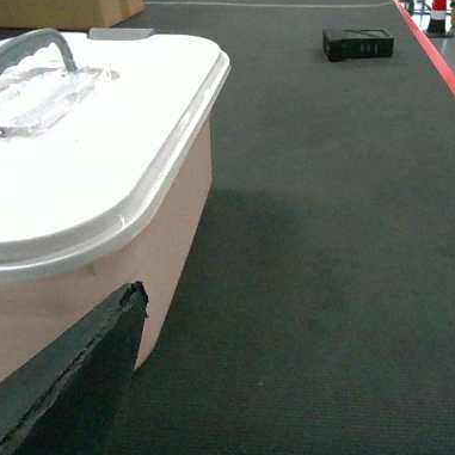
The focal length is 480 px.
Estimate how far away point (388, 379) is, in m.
0.34
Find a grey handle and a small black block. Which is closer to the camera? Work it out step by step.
Grey handle: at (8, 55), depth ≈ 32.5 cm
Small black block: at (356, 42), depth ≈ 97.7 cm
Depths: 32.5 < 97.7
Closer to the camera: grey handle
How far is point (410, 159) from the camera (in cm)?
62.1
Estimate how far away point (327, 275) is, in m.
0.43
